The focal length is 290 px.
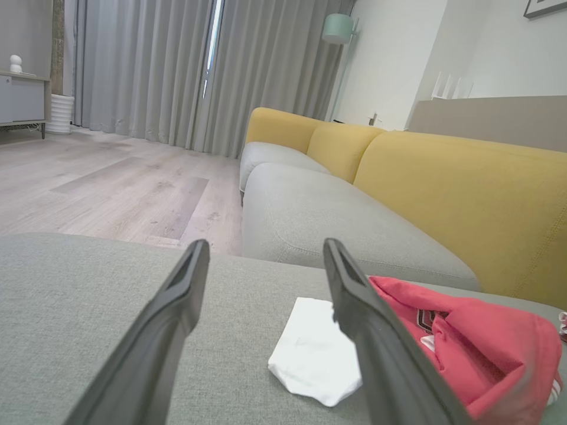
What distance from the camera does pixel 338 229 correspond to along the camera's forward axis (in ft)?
2.391

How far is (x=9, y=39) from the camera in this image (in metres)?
2.088

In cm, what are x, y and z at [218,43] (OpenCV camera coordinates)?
(-72.1, -186.7, 320.3)

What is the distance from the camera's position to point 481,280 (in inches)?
31.03

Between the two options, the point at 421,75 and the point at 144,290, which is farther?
the point at 421,75

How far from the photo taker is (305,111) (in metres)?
3.566

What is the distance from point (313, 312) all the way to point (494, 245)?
0.695m

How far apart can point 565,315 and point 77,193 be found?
1.798 m

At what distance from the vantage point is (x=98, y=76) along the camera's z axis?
307.5 cm

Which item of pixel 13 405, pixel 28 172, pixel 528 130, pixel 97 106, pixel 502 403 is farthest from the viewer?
pixel 97 106

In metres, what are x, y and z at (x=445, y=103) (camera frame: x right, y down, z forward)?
(0.854, -0.574, 1.589)

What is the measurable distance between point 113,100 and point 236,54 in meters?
1.482

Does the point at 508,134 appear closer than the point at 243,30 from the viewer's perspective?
Yes

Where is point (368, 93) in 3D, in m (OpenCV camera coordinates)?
(0.714, -0.999, 2.518)

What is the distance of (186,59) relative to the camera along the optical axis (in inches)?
125.89

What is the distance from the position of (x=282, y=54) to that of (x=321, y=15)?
592 mm

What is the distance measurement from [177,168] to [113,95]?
158.7 centimetres

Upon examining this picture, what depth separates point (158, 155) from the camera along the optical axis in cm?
272.3

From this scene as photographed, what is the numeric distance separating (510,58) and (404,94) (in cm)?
56.3

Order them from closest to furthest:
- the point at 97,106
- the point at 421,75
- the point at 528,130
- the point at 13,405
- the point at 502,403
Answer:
1. the point at 13,405
2. the point at 502,403
3. the point at 528,130
4. the point at 421,75
5. the point at 97,106

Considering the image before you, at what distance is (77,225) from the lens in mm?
1117

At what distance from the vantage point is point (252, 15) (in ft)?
10.423
